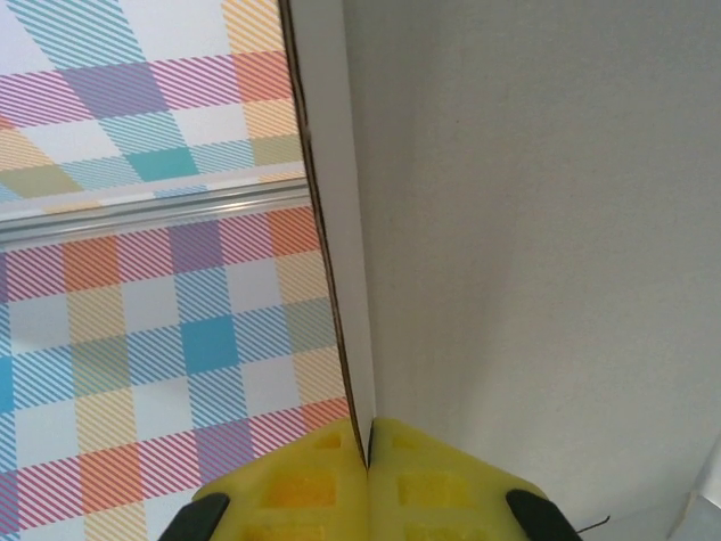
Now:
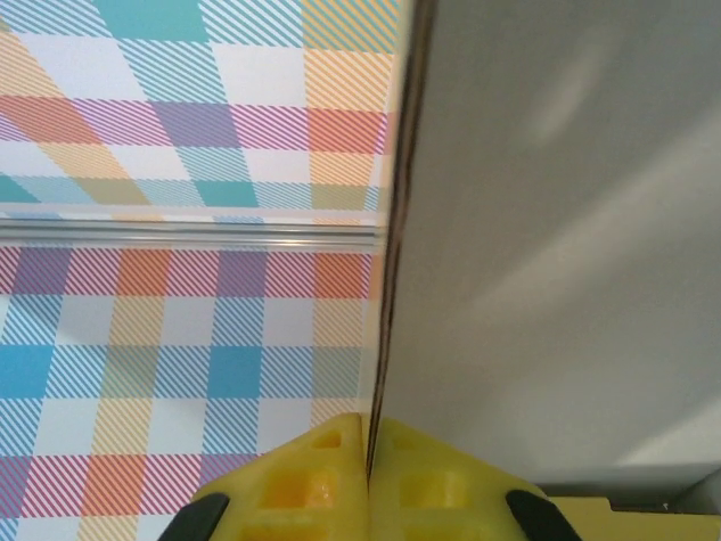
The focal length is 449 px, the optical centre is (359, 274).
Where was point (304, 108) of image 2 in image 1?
[229, 55]
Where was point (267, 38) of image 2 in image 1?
out of view
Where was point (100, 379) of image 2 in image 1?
[71, 379]
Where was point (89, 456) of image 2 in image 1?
[78, 456]
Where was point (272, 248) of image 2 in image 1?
[222, 215]
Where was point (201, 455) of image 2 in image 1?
[193, 430]
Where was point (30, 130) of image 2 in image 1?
out of view
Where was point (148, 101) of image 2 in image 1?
[57, 70]
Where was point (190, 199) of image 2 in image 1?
[125, 177]
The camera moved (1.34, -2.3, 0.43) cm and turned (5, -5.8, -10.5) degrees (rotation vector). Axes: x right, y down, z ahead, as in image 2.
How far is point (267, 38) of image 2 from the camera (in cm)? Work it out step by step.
In image 1: out of view, so can't triangulate
Estimated depth: about 41.4 cm
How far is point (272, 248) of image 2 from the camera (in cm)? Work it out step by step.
In image 1: (222, 215)
Lens distortion: small
With the camera's turn undone = (222, 215) rotated by (-5, 5.8, 10.5) degrees = (280, 236)
Disparity in y = 236 - 248 = -12 px
Pixels from centre = 236 - 274 = -38 px
Depth = (focal length * move down - pixels from centre * move ahead) / disparity = (449 * (-2.3) - (-38) * 0.43) / (-12) = (-1032.7 - (-16.34)) / (-12) = -1016.36 / (-12) = 84.7 cm
